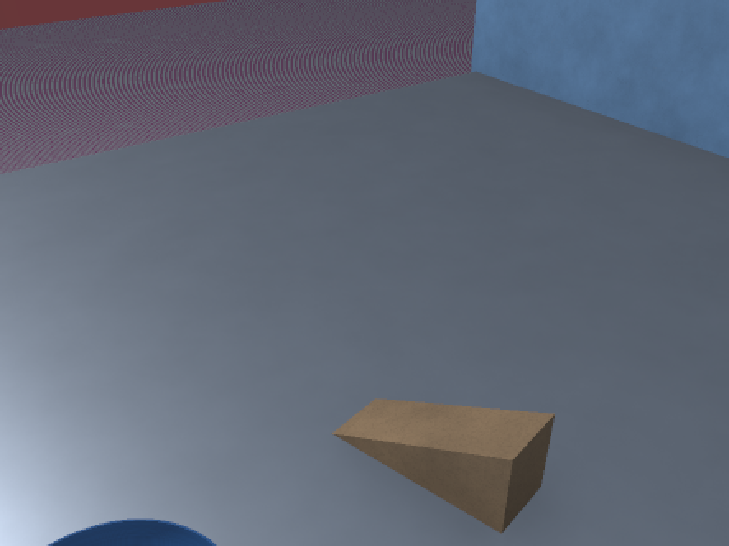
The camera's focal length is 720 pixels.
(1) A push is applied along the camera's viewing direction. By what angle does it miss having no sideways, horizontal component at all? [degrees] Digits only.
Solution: 59
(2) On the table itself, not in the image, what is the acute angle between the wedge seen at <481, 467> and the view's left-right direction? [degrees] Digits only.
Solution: 40
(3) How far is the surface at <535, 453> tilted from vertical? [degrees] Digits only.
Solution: 0
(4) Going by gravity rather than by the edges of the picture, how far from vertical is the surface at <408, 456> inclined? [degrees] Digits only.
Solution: 0
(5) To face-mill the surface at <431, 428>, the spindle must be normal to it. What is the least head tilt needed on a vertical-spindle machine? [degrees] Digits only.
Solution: 24
